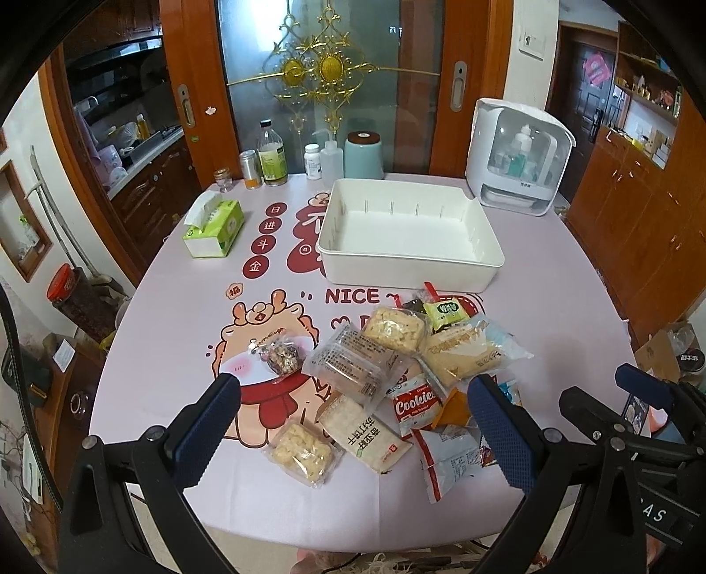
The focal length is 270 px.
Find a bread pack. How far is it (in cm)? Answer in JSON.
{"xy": [463, 353], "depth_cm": 35.0}
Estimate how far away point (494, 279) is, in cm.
49.1
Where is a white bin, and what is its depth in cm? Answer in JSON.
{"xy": [406, 274], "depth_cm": 44.2}
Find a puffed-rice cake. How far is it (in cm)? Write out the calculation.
Location: (395, 329)
Opposite edges: (369, 319), (426, 337)
Apparent size = sqrt((426 - 369)^2 + (337 - 319)^2) = 60 px
True size ≈ 8.9 cm
Depth = focal length * true size / apparent size = 270 * 8.9 / 60 = 40.0 cm
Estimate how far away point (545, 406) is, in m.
0.329
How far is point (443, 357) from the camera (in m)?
0.354
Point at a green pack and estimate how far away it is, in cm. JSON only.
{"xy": [446, 311], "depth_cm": 42.0}
